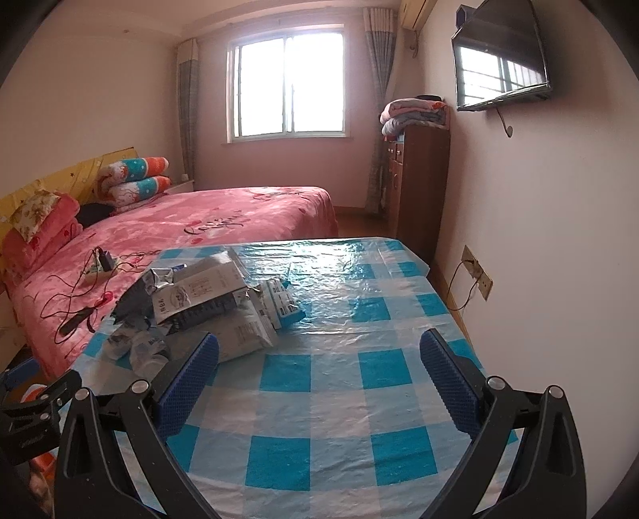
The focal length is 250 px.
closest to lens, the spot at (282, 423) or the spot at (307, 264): the spot at (282, 423)
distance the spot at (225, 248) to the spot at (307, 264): 0.221 metres
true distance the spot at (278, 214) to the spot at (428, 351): 1.043 metres
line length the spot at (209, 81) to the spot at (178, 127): 0.722 metres
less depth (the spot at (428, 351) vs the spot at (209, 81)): the spot at (428, 351)
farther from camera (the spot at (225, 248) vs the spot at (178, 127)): the spot at (178, 127)
